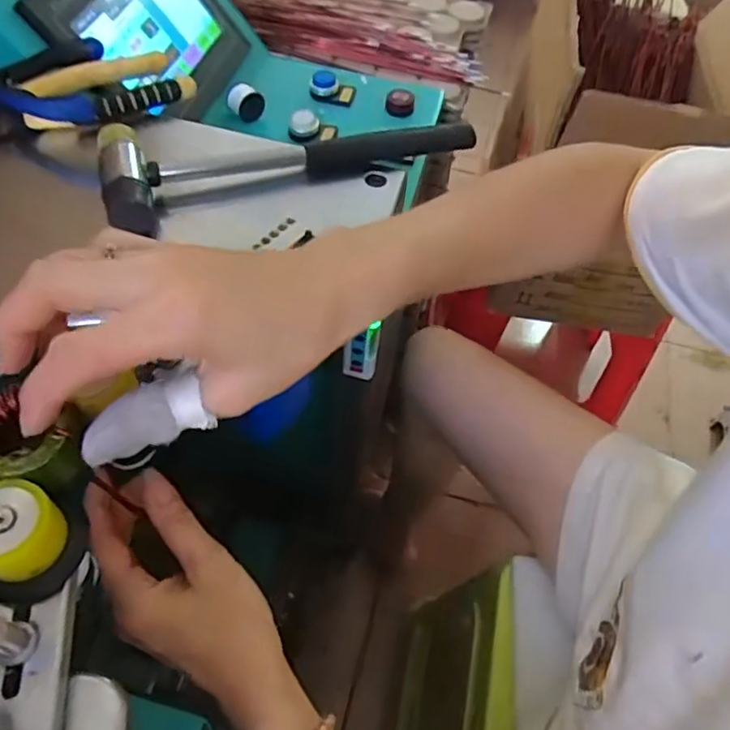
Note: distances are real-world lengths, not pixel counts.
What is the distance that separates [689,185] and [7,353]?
0.331 metres

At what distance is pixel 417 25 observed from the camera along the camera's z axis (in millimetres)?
763

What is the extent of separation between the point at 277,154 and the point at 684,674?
399mm

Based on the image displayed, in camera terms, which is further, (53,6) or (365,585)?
(365,585)

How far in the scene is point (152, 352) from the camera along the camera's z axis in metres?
0.236

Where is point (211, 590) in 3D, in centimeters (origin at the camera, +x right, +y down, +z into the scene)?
(-8.3, 12.1, 33.3)

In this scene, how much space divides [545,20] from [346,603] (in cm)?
90.3

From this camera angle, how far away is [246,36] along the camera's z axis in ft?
2.125

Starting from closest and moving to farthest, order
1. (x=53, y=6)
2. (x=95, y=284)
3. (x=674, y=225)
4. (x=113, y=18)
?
1. (x=95, y=284)
2. (x=674, y=225)
3. (x=53, y=6)
4. (x=113, y=18)

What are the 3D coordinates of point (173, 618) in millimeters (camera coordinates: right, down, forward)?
(-99, 131, 319)

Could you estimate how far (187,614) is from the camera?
1.057ft

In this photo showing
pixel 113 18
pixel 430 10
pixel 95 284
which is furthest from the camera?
pixel 430 10

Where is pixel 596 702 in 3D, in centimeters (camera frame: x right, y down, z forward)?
(15.0, 21.9, 40.0)

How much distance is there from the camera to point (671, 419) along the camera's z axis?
1.268 meters

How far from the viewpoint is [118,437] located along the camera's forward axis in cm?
24.9

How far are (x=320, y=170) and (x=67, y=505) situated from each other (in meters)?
0.277

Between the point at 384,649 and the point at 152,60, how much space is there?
828 mm

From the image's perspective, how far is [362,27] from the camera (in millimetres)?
741

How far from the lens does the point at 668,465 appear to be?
597 millimetres

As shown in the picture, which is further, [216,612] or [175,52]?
[175,52]

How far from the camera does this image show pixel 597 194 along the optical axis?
0.359 meters

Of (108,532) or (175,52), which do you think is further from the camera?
(175,52)

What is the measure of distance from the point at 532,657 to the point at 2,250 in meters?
0.540
